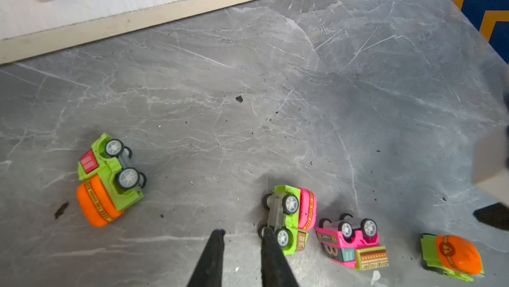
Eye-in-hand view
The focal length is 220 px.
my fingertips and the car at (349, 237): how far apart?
approximately 121 millimetres
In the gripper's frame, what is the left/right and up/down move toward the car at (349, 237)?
right 87 millimetres, down 68 millimetres
